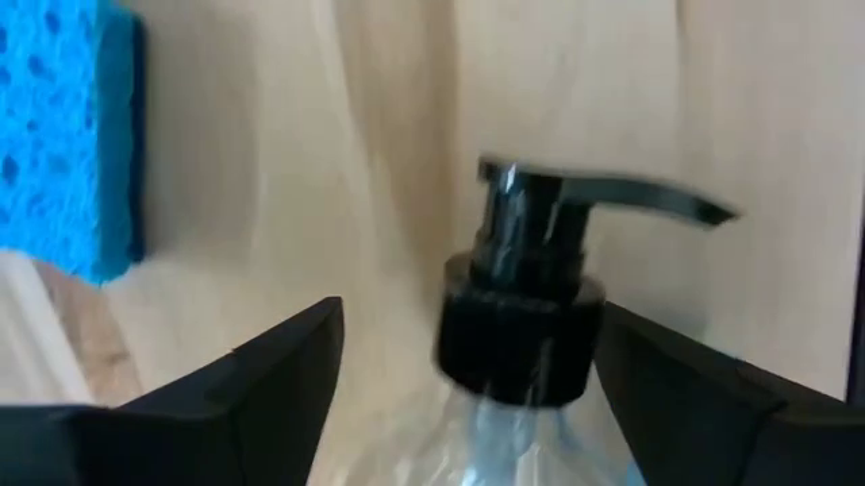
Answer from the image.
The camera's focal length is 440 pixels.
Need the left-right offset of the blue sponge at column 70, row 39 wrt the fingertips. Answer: Approximately 8.3cm to the left.
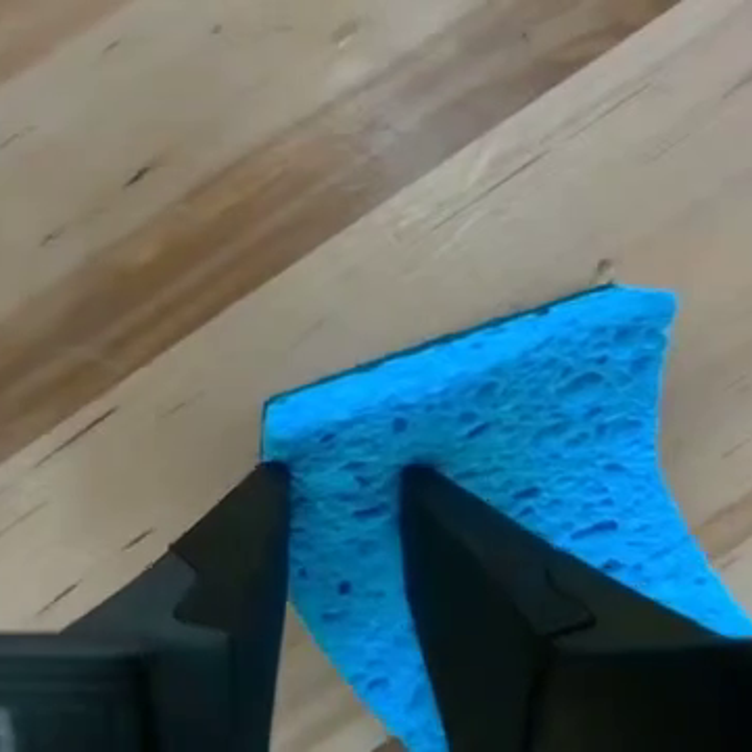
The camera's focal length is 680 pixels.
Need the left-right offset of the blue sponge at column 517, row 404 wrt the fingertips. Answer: Approximately 2.8cm to the right.
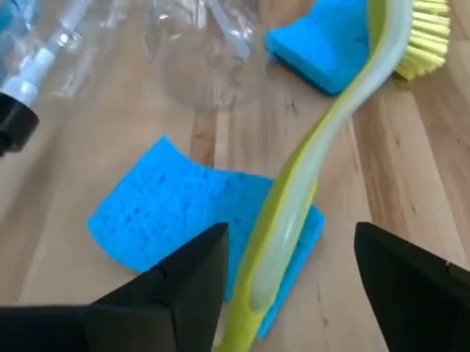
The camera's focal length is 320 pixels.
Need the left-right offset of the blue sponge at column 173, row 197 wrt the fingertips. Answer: Approximately 5.8cm to the left.
